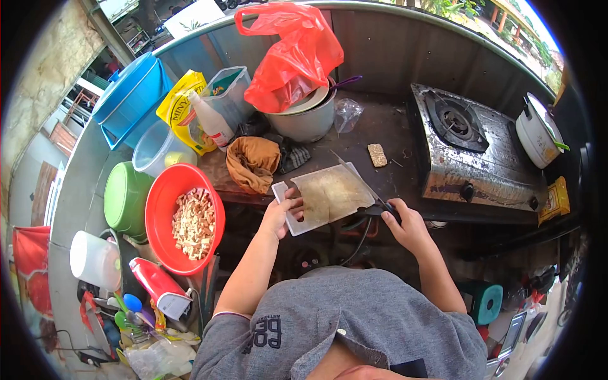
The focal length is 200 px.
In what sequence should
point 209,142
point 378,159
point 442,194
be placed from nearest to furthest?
point 442,194, point 378,159, point 209,142

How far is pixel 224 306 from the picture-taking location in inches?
12.53

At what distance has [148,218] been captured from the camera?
536 millimetres

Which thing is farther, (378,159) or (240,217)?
(240,217)

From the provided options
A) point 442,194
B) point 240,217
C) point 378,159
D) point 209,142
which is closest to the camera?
point 442,194

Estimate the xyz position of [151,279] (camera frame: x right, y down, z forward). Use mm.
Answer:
(-409, 240, 396)

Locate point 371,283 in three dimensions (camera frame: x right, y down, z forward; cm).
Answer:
(11.1, 13.1, 25.0)

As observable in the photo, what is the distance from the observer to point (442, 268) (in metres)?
0.28

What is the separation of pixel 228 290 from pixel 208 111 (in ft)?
1.52

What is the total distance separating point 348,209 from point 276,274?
940 millimetres

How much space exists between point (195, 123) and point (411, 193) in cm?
73.2

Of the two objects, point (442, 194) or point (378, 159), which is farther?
point (378, 159)

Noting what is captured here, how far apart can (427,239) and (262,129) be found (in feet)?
1.80

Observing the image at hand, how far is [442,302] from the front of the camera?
0.26 m

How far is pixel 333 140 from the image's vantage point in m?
0.59

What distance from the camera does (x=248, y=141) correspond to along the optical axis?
1.743 feet

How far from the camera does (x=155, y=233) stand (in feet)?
1.77

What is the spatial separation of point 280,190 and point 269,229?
0.12 meters

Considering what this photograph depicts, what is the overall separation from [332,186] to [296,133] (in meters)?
0.19

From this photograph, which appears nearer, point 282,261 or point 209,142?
point 209,142

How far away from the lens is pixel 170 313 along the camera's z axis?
37.0cm

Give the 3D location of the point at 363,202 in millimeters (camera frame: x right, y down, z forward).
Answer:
(174, 22, 486)

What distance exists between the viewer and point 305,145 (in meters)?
0.59
